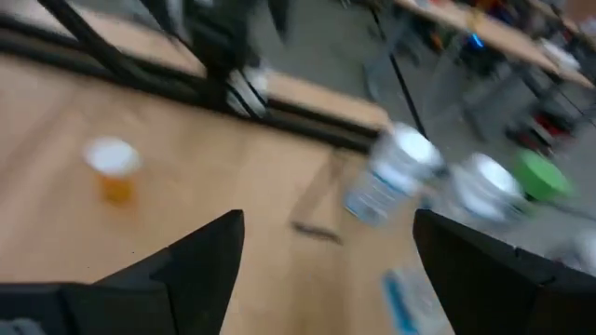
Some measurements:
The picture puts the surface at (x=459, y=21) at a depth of 1910 millimetres.
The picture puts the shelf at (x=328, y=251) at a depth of 411 millimetres.
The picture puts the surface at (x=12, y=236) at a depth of 295 millimetres.
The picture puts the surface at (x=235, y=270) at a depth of 95 millimetres.
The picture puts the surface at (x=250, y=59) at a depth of 467 millimetres.
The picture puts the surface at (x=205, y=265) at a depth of 73 millimetres.
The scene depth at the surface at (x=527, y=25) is 2724 millimetres.
